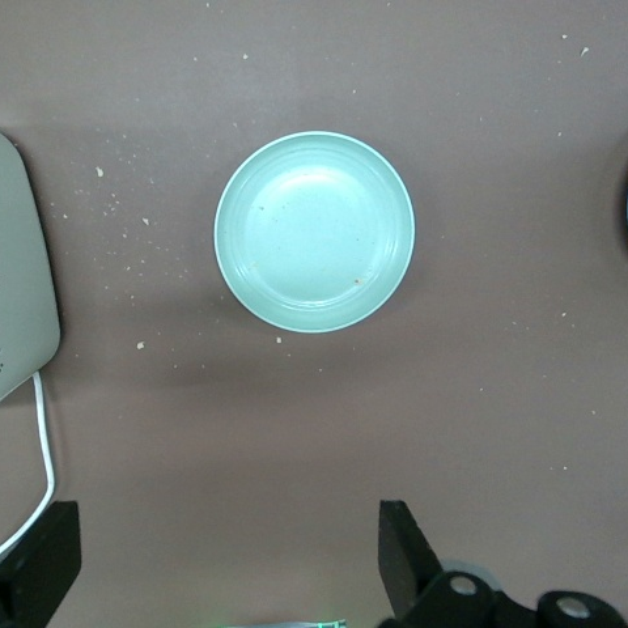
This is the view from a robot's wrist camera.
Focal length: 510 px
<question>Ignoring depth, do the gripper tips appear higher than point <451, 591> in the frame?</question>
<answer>Yes.</answer>
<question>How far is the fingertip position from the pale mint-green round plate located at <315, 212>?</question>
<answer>395 mm, roughly.</answer>
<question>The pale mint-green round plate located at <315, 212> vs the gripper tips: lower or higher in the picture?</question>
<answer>In the picture, the pale mint-green round plate located at <315, 212> appears higher than the gripper tips.</answer>
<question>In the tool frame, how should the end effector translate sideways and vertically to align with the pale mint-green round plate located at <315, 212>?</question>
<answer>The gripper should go 63 mm to the right and 139 mm up.</answer>
